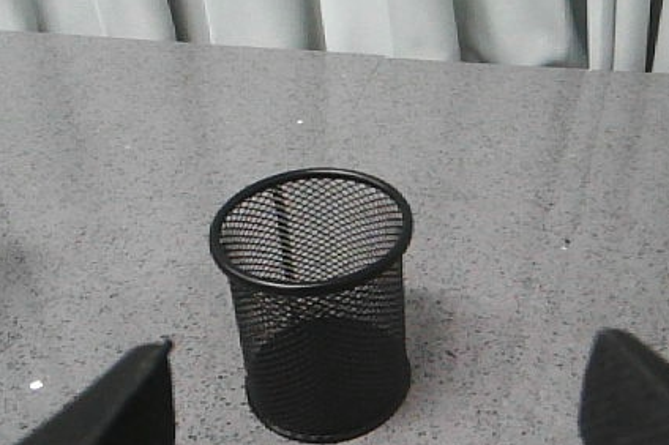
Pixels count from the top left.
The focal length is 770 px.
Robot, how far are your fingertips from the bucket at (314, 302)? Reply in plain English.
It measures 19.4 cm.
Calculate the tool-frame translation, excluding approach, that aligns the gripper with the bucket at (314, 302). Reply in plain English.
You'd move 2.6 cm to the left and 8.2 cm down.
